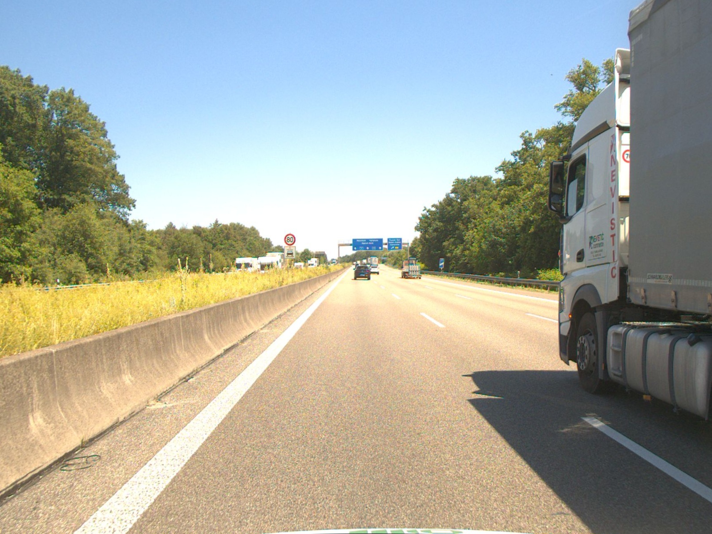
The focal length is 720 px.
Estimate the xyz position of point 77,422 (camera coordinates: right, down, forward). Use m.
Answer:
(-2.37, 1.27, 6.17)

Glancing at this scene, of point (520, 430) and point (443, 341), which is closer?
point (520, 430)

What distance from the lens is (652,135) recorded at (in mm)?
7218

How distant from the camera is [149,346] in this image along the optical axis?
344 inches

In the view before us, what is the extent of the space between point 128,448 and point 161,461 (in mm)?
601

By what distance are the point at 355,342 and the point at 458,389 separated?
6381 millimetres

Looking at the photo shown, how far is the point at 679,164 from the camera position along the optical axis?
6755mm

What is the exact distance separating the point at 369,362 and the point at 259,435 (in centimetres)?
553

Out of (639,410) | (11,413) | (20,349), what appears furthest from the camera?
(639,410)

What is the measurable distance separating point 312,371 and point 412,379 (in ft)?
5.55

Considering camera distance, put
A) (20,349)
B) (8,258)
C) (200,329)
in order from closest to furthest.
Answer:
(20,349), (200,329), (8,258)

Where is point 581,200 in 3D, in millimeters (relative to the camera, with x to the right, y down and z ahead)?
(2808, -789, 8901)

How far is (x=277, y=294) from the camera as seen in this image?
78.4 ft

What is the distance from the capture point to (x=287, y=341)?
15.5m

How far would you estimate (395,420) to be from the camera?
7.42 metres

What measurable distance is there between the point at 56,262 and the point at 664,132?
72642mm

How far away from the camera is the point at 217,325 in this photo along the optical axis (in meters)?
13.1

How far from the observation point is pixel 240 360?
1232cm

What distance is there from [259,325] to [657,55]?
1247 centimetres

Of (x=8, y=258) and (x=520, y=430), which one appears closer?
(x=520, y=430)

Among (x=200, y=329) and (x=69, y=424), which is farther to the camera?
(x=200, y=329)

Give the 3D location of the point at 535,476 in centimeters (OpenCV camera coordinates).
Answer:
(135, 150, 538)

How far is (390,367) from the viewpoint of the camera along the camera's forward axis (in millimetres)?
11576
